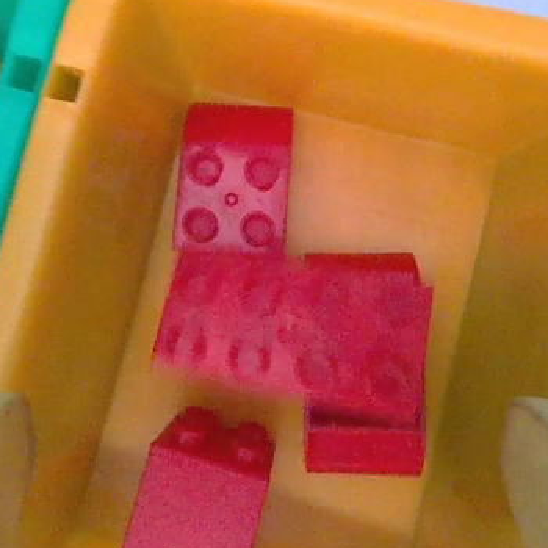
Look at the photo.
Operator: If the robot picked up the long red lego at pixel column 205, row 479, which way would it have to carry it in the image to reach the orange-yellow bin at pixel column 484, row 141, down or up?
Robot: up
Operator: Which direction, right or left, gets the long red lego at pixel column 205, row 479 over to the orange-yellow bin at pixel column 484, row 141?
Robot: right
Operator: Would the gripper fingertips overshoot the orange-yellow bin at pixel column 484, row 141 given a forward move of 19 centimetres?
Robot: yes
